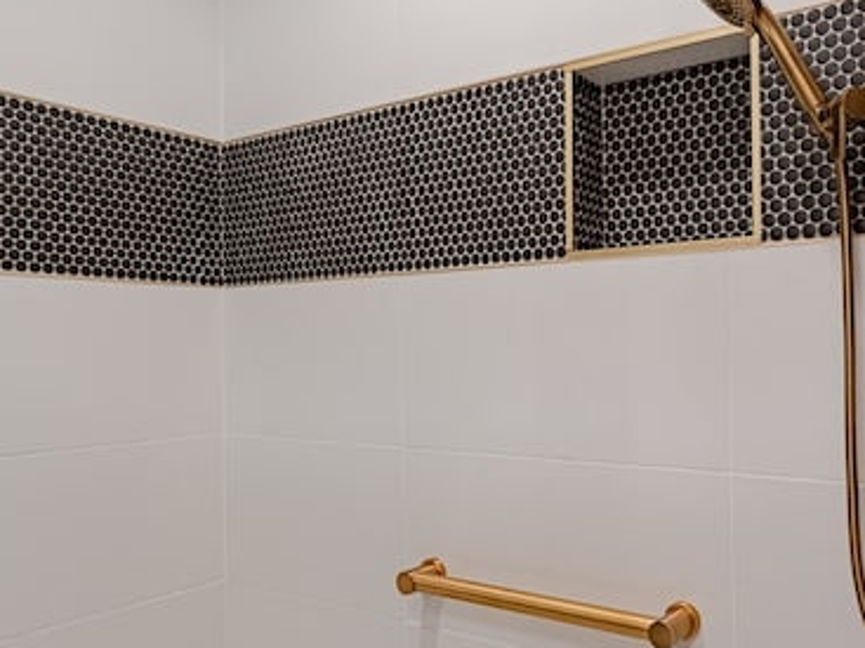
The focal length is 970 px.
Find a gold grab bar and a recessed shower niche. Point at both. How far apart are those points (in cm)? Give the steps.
Gold grab bar: at (555, 606), depth ≈ 139.3 cm
Recessed shower niche: at (665, 147), depth ≈ 150.4 cm
Offset across the image ≈ 70.3 cm
Depth offset = 150.4 - 139.3 = 11.1 cm
Straight-line distance = √(offset across the image² + depth offset²) = √(70.3² + 11.1²) = 71.2 cm
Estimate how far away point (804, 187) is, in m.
1.276
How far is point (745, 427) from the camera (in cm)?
131.3
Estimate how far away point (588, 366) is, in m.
1.442
